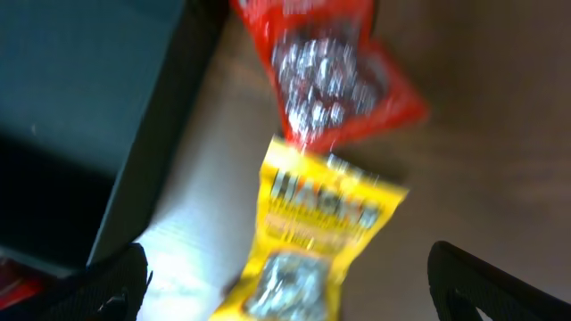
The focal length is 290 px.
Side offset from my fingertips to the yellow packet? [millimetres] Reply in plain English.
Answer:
Roughly 33 mm to the right.
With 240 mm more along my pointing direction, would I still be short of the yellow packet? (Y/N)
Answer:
N
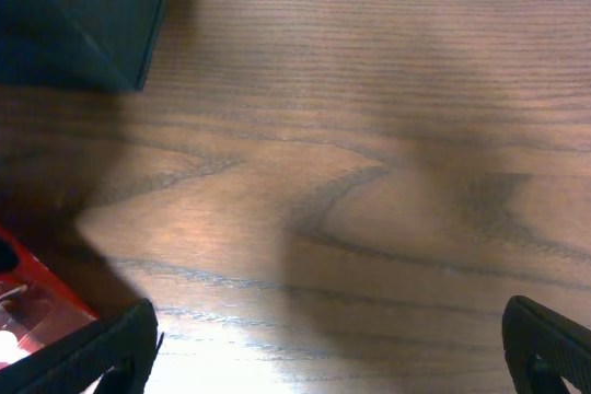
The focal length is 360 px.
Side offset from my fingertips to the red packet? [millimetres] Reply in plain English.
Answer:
Roughly 113 mm to the left.
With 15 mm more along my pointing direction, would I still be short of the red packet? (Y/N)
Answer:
Y
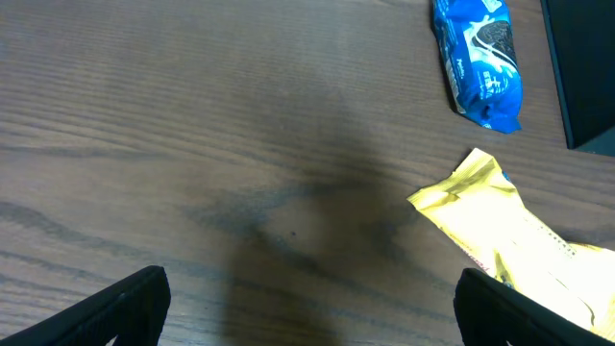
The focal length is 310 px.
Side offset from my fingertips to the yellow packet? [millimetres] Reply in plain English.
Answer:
Roughly 134 mm to the right.
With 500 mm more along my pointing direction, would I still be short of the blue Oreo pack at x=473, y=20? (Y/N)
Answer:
N
